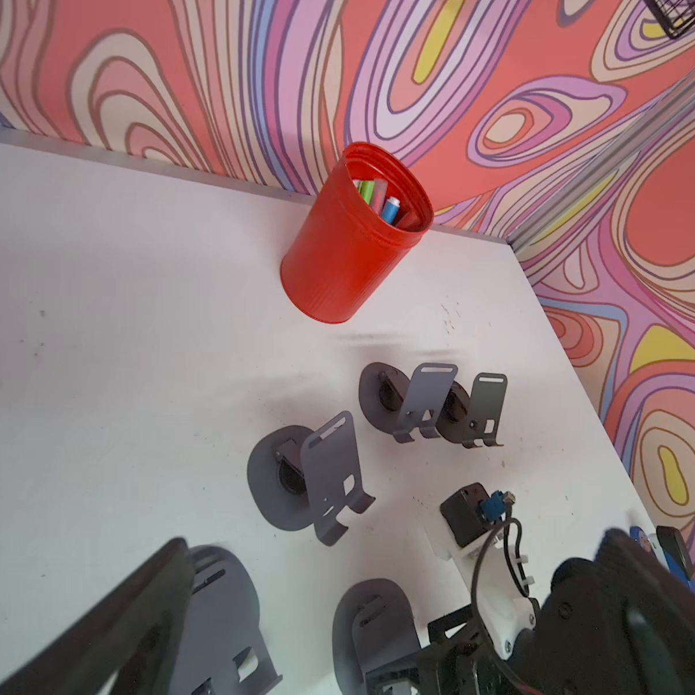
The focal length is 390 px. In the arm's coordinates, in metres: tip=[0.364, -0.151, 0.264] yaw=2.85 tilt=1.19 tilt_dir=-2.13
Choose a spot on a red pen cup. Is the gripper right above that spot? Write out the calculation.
Red pen cup: at (346, 252)
Spot straight below the gripper: (175, 619)
Gap right in the image ≈ 0.054 m
Gap up in the image ≈ 0.274 m
Image right, in the arm's axes = (cos(yaw), sin(yaw)) = (cos(2.85), sin(2.85)) = (-0.958, 0.287)
Image up, in the arm's axes = (-sin(yaw), cos(yaw)) = (-0.287, -0.958)
Move = gap right × image right + gap up × image up = 0.054 × (-0.958, 0.287) + 0.274 × (-0.287, -0.958) = (-0.130, -0.247) m
Goal = tip + move = (0.364, -0.151) + (-0.130, -0.247) = (0.234, -0.398) m
Distance to move = √((-0.130)² + (-0.247)²) = 0.279 m
Lined up (within 0.02 m)? 0.279 ≥ 0.02, so no
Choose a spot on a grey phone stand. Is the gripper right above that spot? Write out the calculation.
Grey phone stand: at (303, 464)
Spot straight below the gripper: (175, 619)
Gap right in the image ≈ 0.048 m
Gap up in the image ≈ 0.086 m
Image right, in the arm's axes = (cos(yaw), sin(yaw)) = (cos(2.85), sin(2.85)) = (-0.958, 0.287)
Image up, in the arm's axes = (-sin(yaw), cos(yaw)) = (-0.287, -0.958)
Move = gap right × image right + gap up × image up = 0.048 × (-0.958, 0.287) + 0.086 × (-0.287, -0.958) = (-0.071, -0.069) m
Goal = tip + move = (0.364, -0.151) + (-0.071, -0.069) = (0.293, -0.220) m
Distance to move = √((-0.071)² + (-0.069)²) = 0.099 m
Lined up (within 0.02 m)? 0.099 ≥ 0.02, so no
